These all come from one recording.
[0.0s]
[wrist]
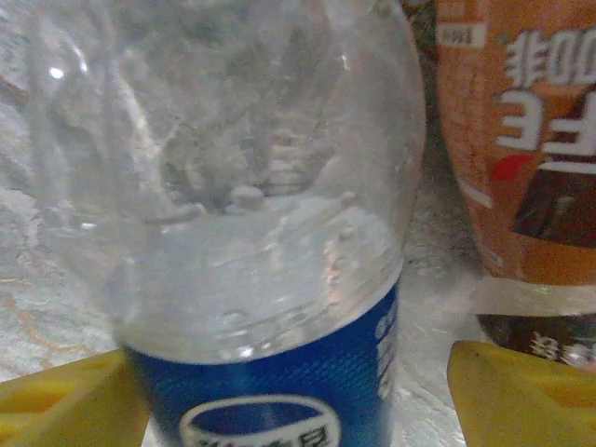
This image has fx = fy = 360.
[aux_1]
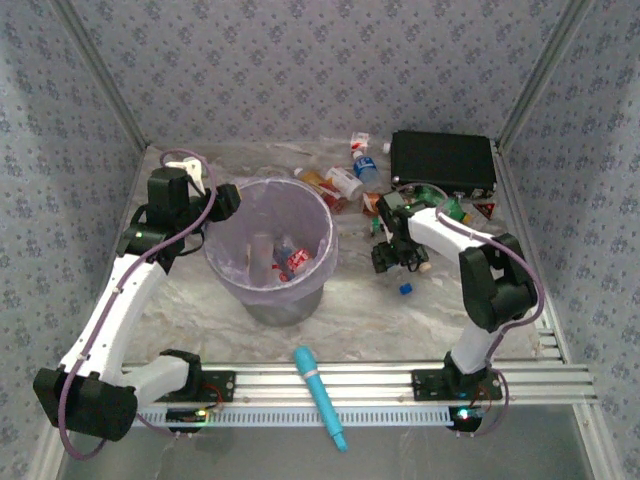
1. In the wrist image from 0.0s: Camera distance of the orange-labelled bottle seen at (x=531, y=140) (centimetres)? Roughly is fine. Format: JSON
{"answer_cm": 6}
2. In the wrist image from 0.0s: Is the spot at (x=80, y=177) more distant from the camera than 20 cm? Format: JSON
{"answer": false}
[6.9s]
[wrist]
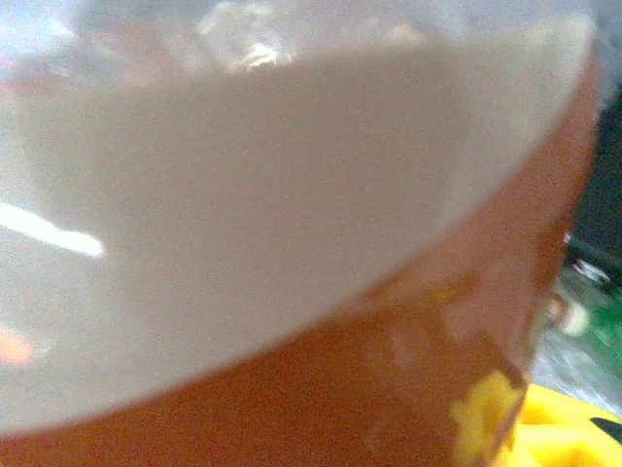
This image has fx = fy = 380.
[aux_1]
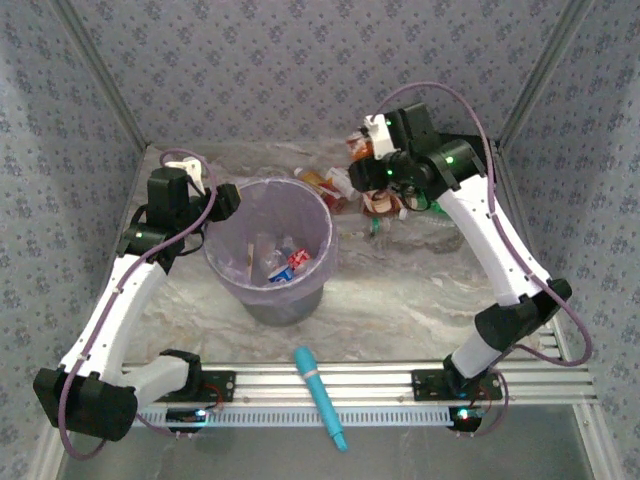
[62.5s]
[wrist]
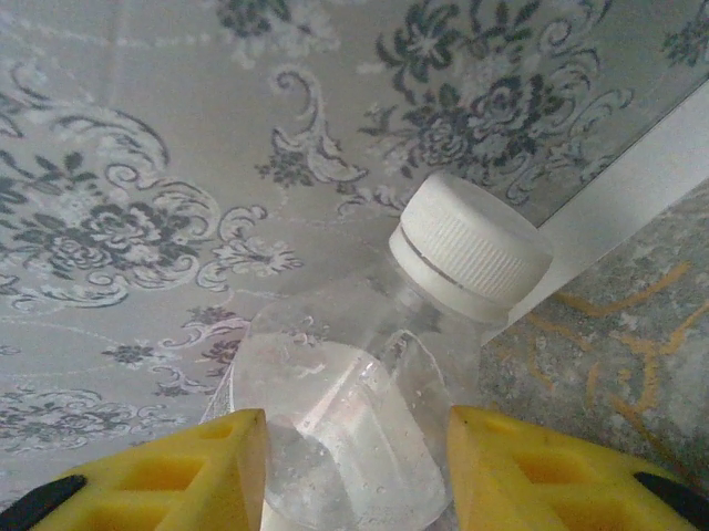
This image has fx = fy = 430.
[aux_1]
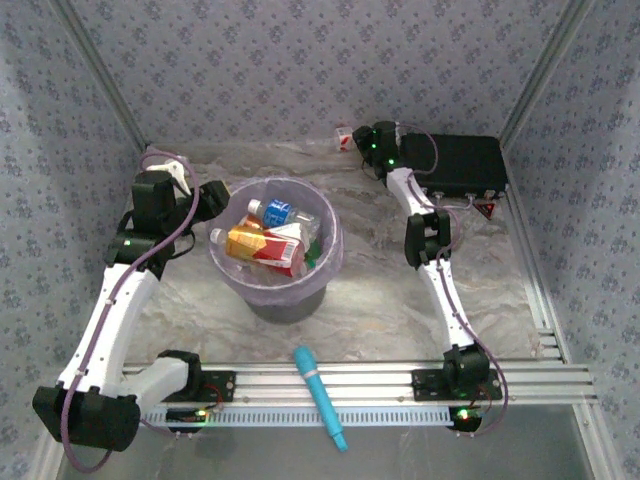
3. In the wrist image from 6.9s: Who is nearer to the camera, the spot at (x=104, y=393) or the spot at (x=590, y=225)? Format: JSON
{"answer": "spot at (x=104, y=393)"}
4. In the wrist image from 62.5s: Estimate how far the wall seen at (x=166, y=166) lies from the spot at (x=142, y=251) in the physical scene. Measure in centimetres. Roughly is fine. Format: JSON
{"answer_cm": 3}
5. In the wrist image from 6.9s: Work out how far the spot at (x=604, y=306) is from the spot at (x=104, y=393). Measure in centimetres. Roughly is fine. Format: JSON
{"answer_cm": 42}
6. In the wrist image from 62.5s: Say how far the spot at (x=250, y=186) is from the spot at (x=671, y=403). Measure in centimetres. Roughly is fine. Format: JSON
{"answer_cm": 9}
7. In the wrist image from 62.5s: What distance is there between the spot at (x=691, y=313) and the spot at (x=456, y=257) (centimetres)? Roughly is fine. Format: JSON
{"answer_cm": 4}
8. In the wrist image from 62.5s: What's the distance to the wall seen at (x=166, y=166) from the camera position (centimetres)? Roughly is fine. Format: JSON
{"answer_cm": 9}
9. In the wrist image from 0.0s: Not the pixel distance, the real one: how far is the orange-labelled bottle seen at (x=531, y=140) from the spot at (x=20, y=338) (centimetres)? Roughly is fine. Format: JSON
{"answer_cm": 15}
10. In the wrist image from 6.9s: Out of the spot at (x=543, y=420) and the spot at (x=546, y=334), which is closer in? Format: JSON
{"answer": "spot at (x=543, y=420)"}
